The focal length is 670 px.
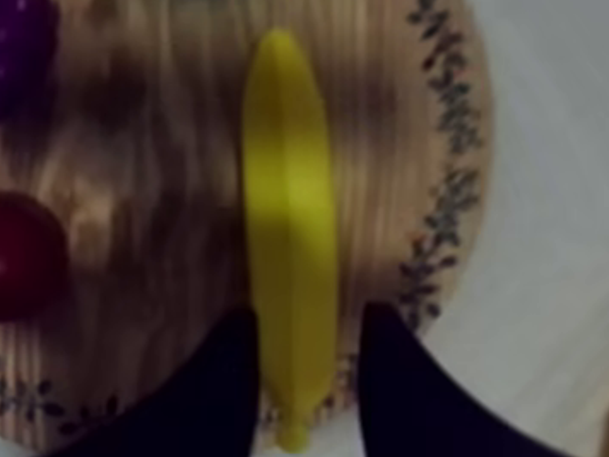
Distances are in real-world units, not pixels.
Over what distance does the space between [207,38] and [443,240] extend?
13.5 cm

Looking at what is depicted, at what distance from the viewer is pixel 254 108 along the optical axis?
0.24m

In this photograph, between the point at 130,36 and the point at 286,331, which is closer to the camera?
the point at 286,331

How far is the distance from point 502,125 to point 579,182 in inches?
2.08

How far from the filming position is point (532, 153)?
0.31 m

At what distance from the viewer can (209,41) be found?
278mm

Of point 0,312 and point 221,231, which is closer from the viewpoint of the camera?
point 0,312

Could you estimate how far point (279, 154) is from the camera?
0.24 metres

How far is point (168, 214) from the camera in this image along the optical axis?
271 millimetres

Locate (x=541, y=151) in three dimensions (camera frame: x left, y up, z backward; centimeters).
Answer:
(-11.8, 3.8, -31.5)

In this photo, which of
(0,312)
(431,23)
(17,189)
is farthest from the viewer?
(431,23)

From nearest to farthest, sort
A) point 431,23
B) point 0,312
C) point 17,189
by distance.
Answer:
point 0,312 < point 17,189 < point 431,23

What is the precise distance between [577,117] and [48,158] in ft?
0.84

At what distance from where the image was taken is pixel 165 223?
0.27 m

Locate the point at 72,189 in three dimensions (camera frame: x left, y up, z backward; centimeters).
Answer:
(9.6, 1.6, -26.3)

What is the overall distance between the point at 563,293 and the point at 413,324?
89mm

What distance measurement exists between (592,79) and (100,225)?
25.7 cm

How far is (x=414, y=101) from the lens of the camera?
290mm

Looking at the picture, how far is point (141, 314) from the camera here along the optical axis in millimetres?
266

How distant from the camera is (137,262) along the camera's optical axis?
0.27 m

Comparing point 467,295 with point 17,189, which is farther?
point 467,295

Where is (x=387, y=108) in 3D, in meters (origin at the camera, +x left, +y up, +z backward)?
(-0.036, 0.053, -0.288)

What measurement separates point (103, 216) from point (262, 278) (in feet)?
0.24
